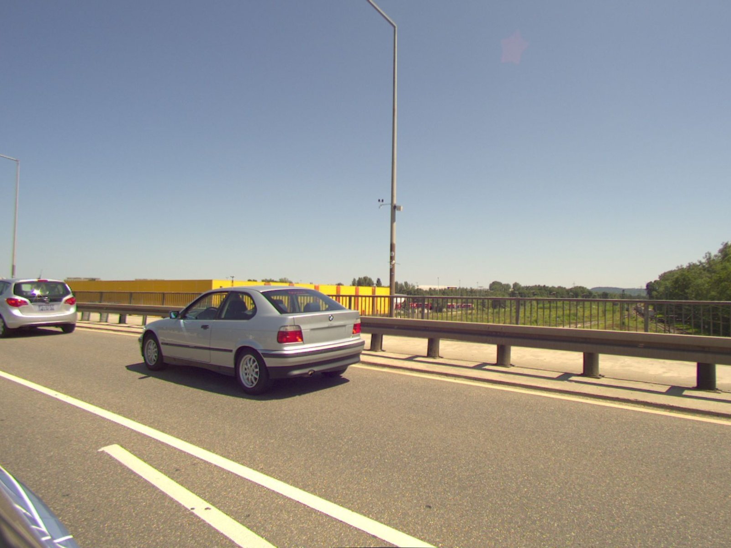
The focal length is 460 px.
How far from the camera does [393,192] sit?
12.5 metres

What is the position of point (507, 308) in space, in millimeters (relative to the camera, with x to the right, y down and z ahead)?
(3186, 756, 10002)

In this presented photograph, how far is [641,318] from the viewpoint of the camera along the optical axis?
26.8 ft

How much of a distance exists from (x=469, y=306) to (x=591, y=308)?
2.83 meters

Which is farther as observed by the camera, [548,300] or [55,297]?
[55,297]

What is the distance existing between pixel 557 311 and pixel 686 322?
7.24 ft

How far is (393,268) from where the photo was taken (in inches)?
485

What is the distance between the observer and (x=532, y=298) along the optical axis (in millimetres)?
9422

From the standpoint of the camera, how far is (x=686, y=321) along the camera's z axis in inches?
302

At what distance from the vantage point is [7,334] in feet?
40.5

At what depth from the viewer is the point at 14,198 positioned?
2764cm

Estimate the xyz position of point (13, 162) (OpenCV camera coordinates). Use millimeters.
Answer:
(-20390, -6323, 27571)

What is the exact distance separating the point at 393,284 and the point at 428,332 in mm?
4674

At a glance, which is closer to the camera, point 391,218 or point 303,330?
point 303,330

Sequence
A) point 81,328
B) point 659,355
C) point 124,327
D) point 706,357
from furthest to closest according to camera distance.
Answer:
point 124,327, point 81,328, point 659,355, point 706,357

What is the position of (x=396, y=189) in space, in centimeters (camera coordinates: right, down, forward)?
(87, -225, 1246)

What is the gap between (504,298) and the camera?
32.3 ft

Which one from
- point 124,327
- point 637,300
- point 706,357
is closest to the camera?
point 706,357

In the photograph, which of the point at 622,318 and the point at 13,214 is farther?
the point at 13,214

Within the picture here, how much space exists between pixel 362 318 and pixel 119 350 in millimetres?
6924

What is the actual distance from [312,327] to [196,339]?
228cm

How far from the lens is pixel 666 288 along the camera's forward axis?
169ft

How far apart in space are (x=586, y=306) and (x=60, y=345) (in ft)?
39.1
